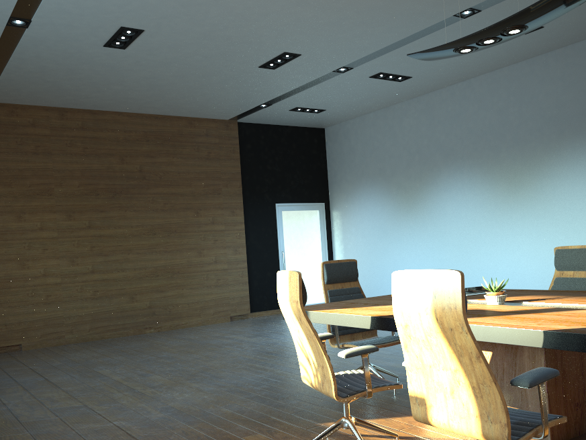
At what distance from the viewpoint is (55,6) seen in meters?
5.80

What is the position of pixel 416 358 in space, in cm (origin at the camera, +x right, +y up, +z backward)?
(56, -63, -268)

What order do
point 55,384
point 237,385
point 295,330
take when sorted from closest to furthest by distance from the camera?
1. point 295,330
2. point 237,385
3. point 55,384

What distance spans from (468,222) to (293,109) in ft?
11.8

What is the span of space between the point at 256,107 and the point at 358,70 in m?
2.30

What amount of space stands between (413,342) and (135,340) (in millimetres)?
7181

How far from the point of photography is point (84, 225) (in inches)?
373

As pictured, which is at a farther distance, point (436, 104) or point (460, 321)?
point (436, 104)

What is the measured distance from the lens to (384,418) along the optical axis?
416cm

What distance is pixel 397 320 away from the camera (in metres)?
2.67

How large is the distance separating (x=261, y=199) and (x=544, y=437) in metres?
9.31

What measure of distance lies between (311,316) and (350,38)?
166 inches

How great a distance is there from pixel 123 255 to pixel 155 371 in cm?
369

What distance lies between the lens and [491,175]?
916 cm

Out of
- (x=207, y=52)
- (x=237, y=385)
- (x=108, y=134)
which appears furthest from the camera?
(x=108, y=134)

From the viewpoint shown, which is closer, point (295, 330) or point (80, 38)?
point (295, 330)

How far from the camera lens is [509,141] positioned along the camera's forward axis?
29.1 ft

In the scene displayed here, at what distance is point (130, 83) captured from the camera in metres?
8.44

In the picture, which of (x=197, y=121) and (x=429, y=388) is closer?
(x=429, y=388)

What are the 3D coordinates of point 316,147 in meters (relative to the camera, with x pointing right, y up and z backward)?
(0.48, 1.48, -12.35)

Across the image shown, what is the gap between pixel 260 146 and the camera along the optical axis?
1158 centimetres

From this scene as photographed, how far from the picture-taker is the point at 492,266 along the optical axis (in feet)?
30.0

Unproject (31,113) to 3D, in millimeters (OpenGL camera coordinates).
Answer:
(-3996, 1629, -9168)
